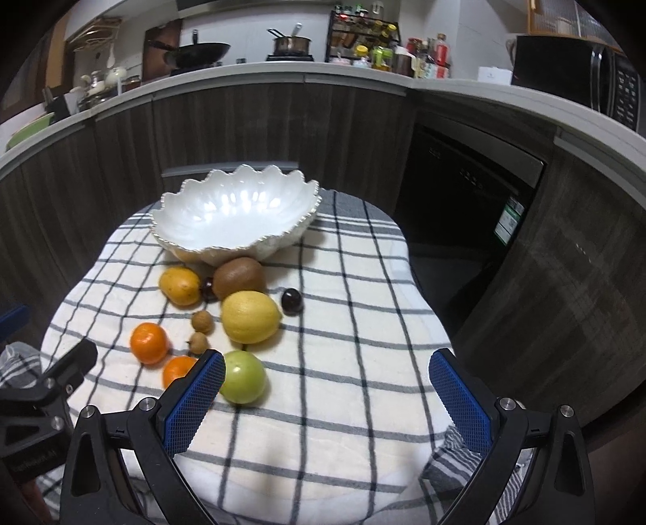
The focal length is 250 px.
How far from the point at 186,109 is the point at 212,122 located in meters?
0.125

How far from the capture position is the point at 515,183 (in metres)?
0.324

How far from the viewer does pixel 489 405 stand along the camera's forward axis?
61 millimetres

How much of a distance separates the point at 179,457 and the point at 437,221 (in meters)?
0.729

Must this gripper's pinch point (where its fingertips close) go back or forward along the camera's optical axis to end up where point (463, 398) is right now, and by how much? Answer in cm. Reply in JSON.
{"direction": "back", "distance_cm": 5.7}

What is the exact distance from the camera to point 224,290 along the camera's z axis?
26.0cm

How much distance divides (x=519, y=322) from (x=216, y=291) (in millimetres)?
468

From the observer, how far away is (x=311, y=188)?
40.1 centimetres

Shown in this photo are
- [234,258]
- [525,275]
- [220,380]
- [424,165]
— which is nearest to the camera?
[220,380]

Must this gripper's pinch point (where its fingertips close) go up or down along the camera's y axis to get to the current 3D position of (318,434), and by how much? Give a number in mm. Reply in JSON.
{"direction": "down", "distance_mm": 100}

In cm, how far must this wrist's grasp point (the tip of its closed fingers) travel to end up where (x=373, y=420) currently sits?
12.4

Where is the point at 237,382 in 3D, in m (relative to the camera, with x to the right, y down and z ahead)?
(-0.071, 0.083, 0.178)

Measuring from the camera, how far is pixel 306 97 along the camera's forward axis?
678mm

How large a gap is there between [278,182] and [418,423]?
449 millimetres

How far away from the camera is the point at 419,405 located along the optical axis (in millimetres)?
211

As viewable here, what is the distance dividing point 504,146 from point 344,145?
0.597 meters

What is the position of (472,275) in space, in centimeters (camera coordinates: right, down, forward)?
(32.2, -0.6, 48.7)

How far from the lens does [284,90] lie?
2.146 feet

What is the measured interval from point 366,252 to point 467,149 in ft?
1.234

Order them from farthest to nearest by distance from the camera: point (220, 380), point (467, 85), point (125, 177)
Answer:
point (125, 177) → point (467, 85) → point (220, 380)

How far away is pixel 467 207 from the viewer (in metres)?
0.488

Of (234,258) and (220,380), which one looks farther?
(234,258)

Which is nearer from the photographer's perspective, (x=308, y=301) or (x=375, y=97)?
(x=308, y=301)

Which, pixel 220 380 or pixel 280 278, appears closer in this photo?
pixel 220 380

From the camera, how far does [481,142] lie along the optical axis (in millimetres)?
399

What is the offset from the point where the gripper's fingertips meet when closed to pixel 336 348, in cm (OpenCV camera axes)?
(0.9, 3.9, 12.8)

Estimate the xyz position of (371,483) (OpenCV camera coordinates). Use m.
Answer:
(0.037, 0.171, 0.153)
